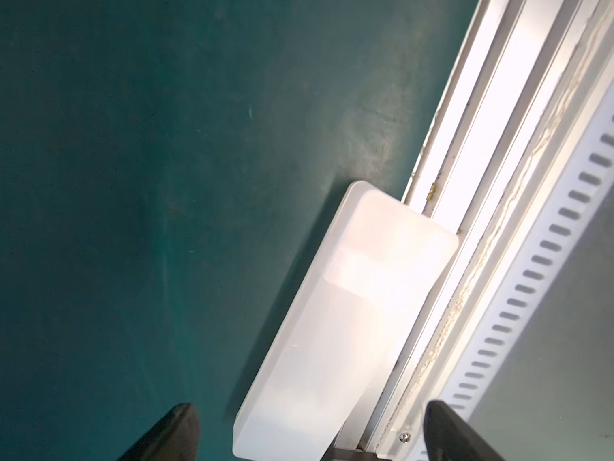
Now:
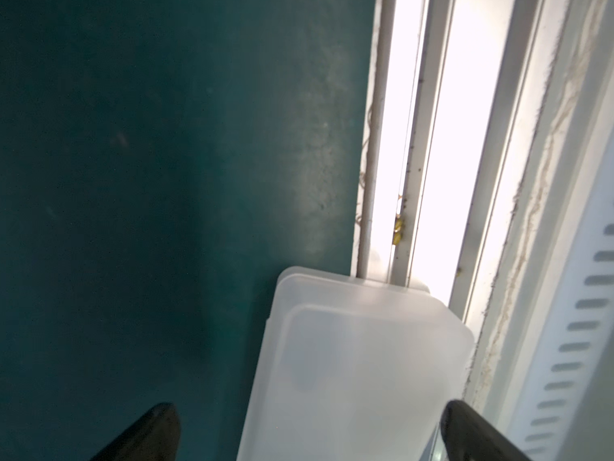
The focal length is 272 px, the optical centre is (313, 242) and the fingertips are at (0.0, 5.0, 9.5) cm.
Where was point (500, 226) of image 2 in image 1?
[491, 205]
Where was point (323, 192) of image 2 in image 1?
[399, 151]
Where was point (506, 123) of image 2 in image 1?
[508, 143]
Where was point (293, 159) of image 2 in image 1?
[390, 125]
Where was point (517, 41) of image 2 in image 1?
[525, 97]
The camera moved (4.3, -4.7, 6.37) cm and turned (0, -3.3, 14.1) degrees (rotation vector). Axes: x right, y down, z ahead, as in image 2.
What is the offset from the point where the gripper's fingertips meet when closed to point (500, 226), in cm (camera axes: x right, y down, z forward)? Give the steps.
Same point in image 1: (491, 205)
Lens distortion: small
With the camera's turn undone = (491, 205) rotated by (0, 3.3, -14.1) degrees = (499, 158)
Disparity in y = 158 − 226 = -68 px
Pixels from centre = 158 − 242 = -84 px
Depth = (focal length × move down − pixels from centre × move ahead) ÷ disparity = (272 × (-4.7) − (-84) × 6.37) ÷ (-68) = (-1278.4 − (-535.08)) ÷ (-68) = -743.32 ÷ (-68) = 10.9 cm
Right of the camera = (x − centre x) × depth ÷ focal length = (500 − 313) × 10.9 ÷ 272 = 7.5 cm
Down from the camera = (y − centre y) × depth ÷ focal length = (226 − 242) × 10.9 ÷ 272 = -0.6 cm
From the fingertips = (right, down, depth) − fingertips = (7.5, -0.6, 10.9) − (0.0, 5.0, 9.5) = (7.5, -5.6, 1.4) cm
Between the fingers? no
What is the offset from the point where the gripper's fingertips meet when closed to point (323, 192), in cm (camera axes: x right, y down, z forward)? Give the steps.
Same point in image 1: (399, 151)
Lens distortion: small
With the camera's turn undone = (399, 151) rotated by (0, 3.3, -14.1) degrees = (391, 129)
Disparity in x = 391 − 323 = 68 px
Pixels from centre = 391 − 313 = 78 px
Depth = (focal length × move right − pixels from centre × move ahead) ÷ disparity = (272 × 4.3 − 78 × 6.37) ÷ 68 = (1169.6 − 496.86) ÷ 68 = 672.74 ÷ 68 = 9.9 cm
Right of the camera = (x − centre x) × depth ÷ focal length = (323 − 313) × 9.9 ÷ 272 = 0.4 cm
Down from the camera = (y − centre y) × depth ÷ focal length = (192 − 242) × 9.9 ÷ 272 = -1.8 cm
From the fingertips = (right, down, depth) − fingertips = (0.4, -1.8, 9.9) − (0.0, 5.0, 9.5) = (0.4, -6.8, 0.4) cm
Between the fingers? no
